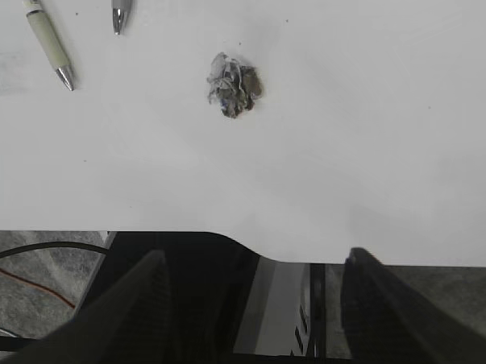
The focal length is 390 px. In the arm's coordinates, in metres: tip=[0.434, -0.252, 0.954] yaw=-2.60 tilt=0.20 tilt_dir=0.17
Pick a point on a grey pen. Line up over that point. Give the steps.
Grey pen: at (39, 22)
Going straight down, the gripper lands at: (292, 133)
Error right in the image: about -0.173 m
Error up in the image: about 0.071 m
Image right, in the arm's axes = (cos(yaw), sin(yaw)) = (cos(-2.60), sin(-2.60)) = (-0.857, -0.516)
Image up, in the arm's axes = (-sin(yaw), cos(yaw)) = (0.516, -0.857)
Move = error right * image right + error up * image up = -0.173 * (-0.857, -0.516) + 0.071 * (0.516, -0.857) = (0.185, 0.028) m
New position = tip + move = (0.434, -0.252) + (0.185, 0.028) = (0.619, -0.224) m
Length of the move = sqrt(0.185^2 + 0.028^2) = 0.187 m
Lined up before the move (within 0.02 m)? 0.187 >= 0.02, so no
